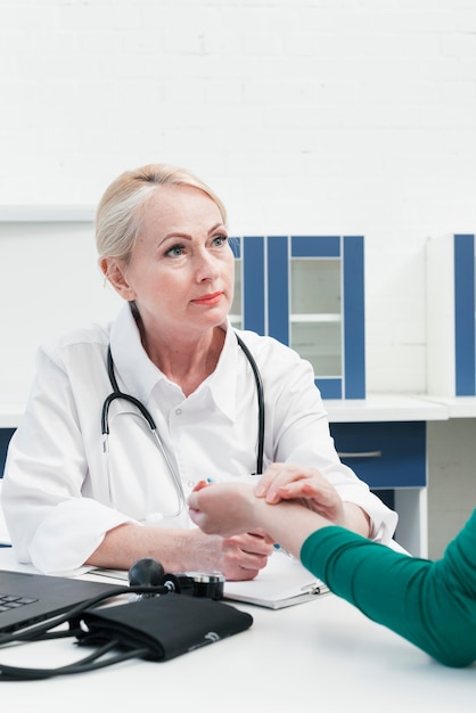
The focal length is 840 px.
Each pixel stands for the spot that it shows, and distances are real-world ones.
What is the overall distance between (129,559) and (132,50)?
8.56 ft

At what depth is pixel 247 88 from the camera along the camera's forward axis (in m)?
3.36

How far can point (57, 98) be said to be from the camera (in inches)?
129

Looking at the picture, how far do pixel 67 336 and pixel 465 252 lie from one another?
1.88 meters

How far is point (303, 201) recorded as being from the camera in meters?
3.39

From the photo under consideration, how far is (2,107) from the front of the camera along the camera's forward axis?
3.28 meters

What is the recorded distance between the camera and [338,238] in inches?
120

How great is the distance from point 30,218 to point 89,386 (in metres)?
1.58

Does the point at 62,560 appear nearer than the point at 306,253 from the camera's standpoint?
Yes

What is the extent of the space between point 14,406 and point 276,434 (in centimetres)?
148

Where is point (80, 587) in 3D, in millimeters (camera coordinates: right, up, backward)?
(-190, -277, -1011)

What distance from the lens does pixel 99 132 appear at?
3.31 meters

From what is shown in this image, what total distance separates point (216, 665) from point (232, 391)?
0.81 metres

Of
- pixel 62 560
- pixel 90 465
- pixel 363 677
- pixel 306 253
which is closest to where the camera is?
pixel 363 677

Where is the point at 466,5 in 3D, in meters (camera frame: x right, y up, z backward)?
(0.93, 1.43, -3.41)

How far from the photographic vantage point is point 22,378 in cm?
294

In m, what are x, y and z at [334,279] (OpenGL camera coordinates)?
(0.35, 0.28, -3.08)

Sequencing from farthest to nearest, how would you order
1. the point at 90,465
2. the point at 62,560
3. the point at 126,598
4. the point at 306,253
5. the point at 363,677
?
the point at 306,253 > the point at 90,465 > the point at 62,560 > the point at 126,598 > the point at 363,677

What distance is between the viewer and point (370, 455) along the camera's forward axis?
271 centimetres

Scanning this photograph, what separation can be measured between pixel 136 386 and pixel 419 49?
2461mm

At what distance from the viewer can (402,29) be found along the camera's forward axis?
3.38m

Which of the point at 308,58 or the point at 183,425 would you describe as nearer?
the point at 183,425

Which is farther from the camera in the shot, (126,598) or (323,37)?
(323,37)
